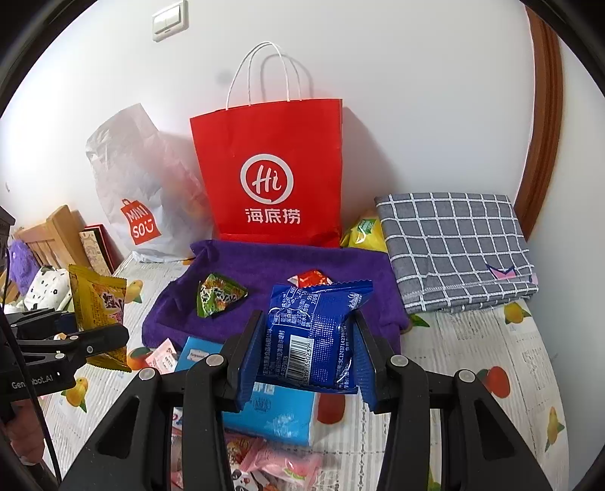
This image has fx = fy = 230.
Prompt: what is distance of the point at 311,308 to the camera
Answer in a sentence.
Response: The point at 311,308 lies at roughly 10.8 cm from the camera.

Prompt: Tell me the distance between the camera and the point at 381,411. Answer in a sentence.
Response: Measured from the camera, the point at 381,411 is 6.3 cm away.

Prompt: What's the depth to the point at 204,171? Answer in a sentence.
Response: From the lens, the point at 204,171 is about 33.7 cm away.

Prompt: farther from camera: the point at 421,136 than the point at 116,253? Write 1 for yes and 0 for no.
Response: 0

